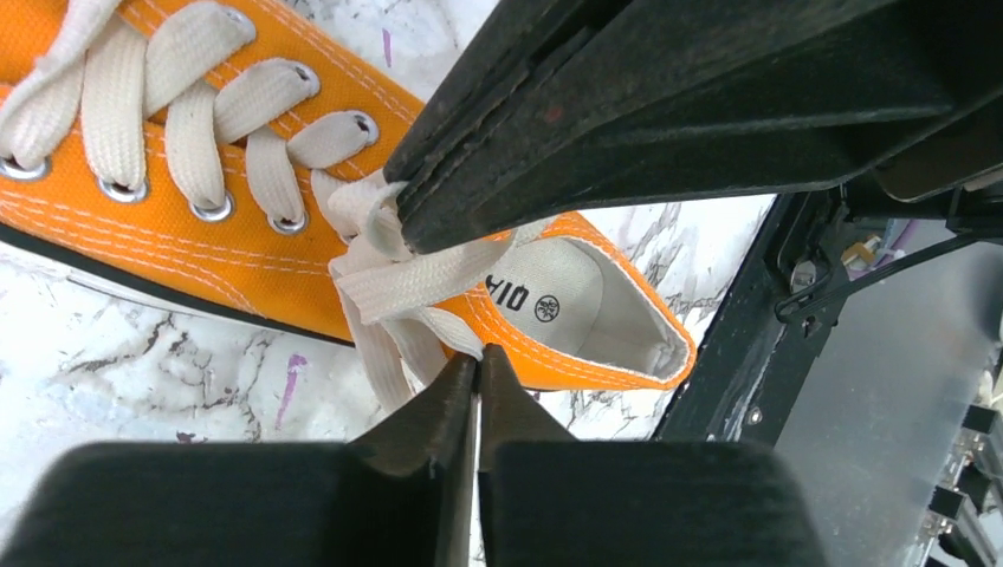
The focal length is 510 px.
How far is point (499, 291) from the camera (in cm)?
19.4
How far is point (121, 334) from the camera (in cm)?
14.7
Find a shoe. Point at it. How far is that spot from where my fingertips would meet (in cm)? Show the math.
Where the fingertips would meet: at (481, 354), depth: about 14.9 cm
Shoe: at (193, 106), depth: about 10.9 cm
Forward = object depth - fingertip depth = 10.9 - 14.9 = -4.0 cm
Right of the fingertips: about -6.0 cm
Down from the fingertips: about -5.8 cm
Distance = sqrt(forward^2 + right^2 + down^2) = sqrt((-4.0)^2 + (-6.0)^2 + (-5.8)^2) = 9.3 cm
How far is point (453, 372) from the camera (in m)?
0.12
